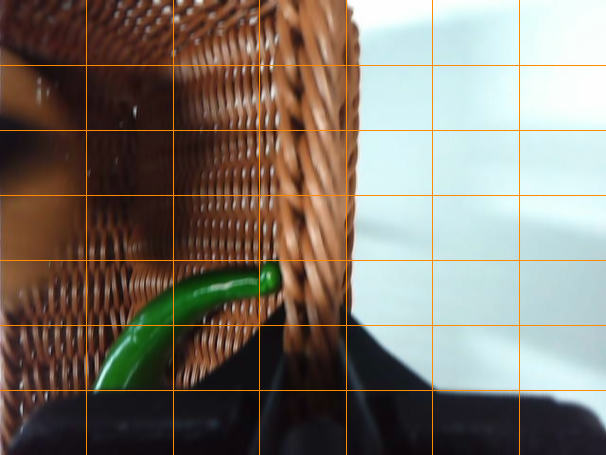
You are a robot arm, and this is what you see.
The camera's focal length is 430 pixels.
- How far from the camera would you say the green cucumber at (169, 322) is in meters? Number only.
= 0.156
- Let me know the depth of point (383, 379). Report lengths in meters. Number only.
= 0.084
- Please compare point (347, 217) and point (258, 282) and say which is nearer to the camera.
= point (347, 217)
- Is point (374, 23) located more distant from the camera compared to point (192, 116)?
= yep
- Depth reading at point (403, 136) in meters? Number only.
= 0.303
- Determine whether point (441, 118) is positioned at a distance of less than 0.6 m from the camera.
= yep
